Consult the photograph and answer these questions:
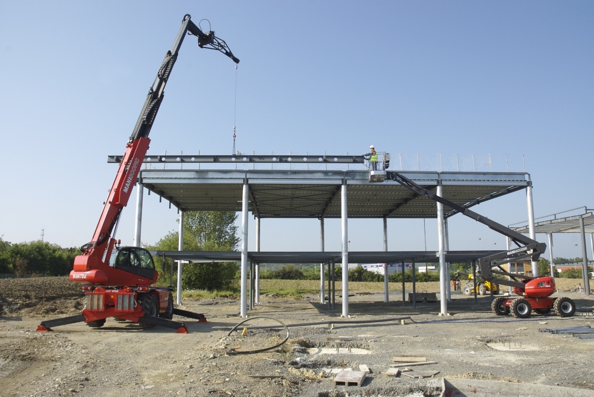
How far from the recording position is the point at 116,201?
48.3ft

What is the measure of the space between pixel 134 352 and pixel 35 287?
18460 millimetres

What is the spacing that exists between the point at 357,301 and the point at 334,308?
30.2 feet

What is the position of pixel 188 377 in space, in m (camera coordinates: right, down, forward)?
(-2.03, 3.35, 8.16)

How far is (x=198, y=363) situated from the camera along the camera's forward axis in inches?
363

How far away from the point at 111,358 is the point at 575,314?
1934 centimetres

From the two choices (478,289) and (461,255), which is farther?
(478,289)

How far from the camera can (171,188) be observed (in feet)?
72.1

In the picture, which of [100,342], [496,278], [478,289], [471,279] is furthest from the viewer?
[471,279]

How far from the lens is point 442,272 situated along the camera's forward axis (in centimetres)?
2005

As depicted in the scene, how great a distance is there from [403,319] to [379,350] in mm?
6343

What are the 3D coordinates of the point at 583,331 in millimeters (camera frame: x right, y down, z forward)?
(9134, 4231, 13891)

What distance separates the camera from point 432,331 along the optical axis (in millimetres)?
14875

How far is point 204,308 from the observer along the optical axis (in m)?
25.3

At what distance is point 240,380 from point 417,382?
127 inches

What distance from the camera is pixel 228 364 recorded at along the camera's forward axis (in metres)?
9.17

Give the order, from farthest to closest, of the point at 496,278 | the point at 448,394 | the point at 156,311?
the point at 496,278 > the point at 156,311 > the point at 448,394

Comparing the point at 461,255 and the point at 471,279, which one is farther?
the point at 471,279

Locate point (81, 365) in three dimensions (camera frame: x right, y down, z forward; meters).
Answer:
(-4.55, 3.52, 9.20)

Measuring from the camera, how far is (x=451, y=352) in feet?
36.2

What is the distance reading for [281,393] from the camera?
24.0 feet

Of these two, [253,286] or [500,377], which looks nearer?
[500,377]

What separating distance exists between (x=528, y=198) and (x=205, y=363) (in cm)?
1860
